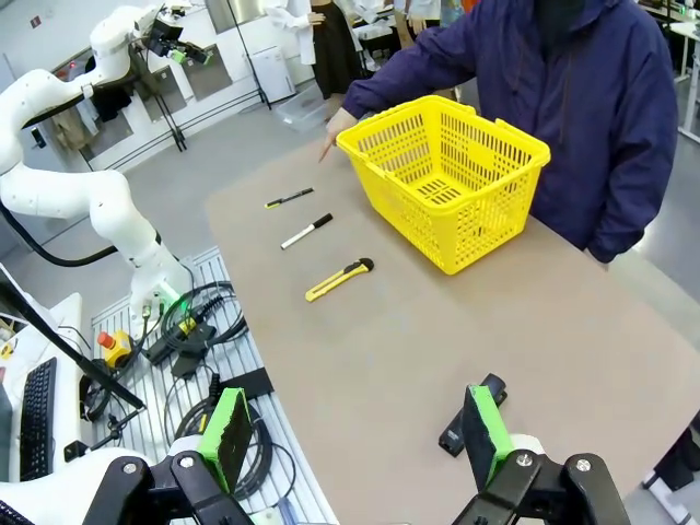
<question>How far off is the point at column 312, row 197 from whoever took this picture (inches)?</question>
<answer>40.4</answer>
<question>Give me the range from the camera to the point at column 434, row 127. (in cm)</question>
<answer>79.6</answer>
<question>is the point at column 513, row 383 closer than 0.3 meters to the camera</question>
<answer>No.</answer>
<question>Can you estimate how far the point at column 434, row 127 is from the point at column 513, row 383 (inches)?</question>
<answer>21.5</answer>
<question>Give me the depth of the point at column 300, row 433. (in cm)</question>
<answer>59.6</answer>
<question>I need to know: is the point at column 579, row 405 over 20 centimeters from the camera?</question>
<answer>Yes.</answer>
